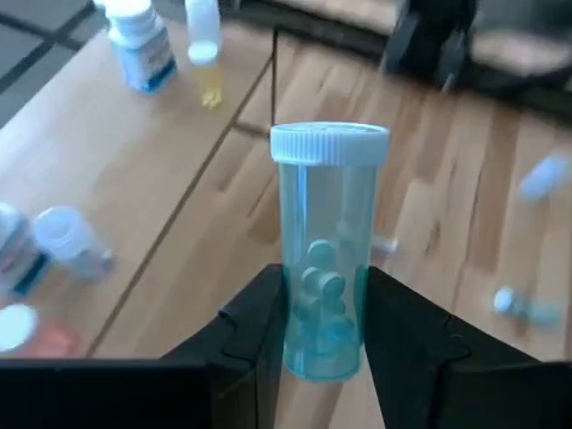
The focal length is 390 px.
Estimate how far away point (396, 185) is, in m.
0.533
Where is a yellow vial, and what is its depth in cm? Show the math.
Location: (204, 49)
Endpoints: (202, 40), (210, 109)
Apparent size = √((210 − 202)² + (109 − 40)²) = 69 px
Actual size ≈ 6.6 cm
Distance = focal length × actual size ÷ apparent size = 390 × 6.6 ÷ 69 = 37.3 cm
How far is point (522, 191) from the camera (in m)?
0.536
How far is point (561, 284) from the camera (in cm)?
47.0
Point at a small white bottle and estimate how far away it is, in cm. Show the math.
Location: (138, 35)
Endpoints: (115, 51), (165, 32)
Apparent size = √((165 − 115)² + (51 − 32)²) = 53 px
Actual size ≈ 5.0 cm
Distance = focal length × actual size ÷ apparent size = 390 × 5.0 ÷ 53 = 36.8 cm
